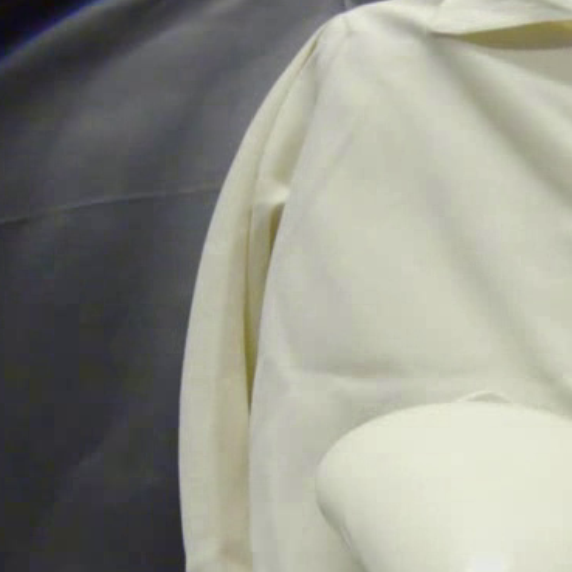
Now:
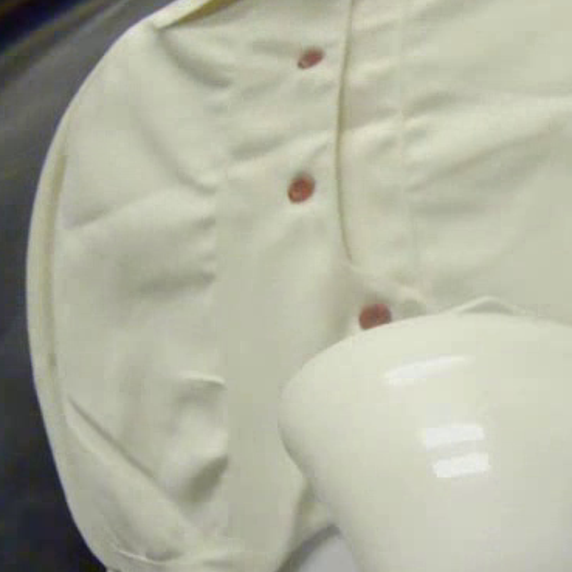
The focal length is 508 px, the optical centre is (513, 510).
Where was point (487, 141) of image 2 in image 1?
out of view
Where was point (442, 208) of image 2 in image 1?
out of view
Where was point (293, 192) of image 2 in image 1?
out of view
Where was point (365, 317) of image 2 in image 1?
out of view
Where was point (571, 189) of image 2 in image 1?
out of view
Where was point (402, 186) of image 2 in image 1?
out of view
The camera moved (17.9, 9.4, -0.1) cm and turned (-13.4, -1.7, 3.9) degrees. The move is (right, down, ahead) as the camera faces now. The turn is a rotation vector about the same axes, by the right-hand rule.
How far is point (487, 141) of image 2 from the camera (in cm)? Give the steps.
Same point in image 1: out of view, so can't triangulate
Depth by eye ~ 16.4 cm
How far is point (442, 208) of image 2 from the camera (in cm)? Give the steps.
Same point in image 1: out of view, so can't triangulate
Depth by eye ~ 18.2 cm
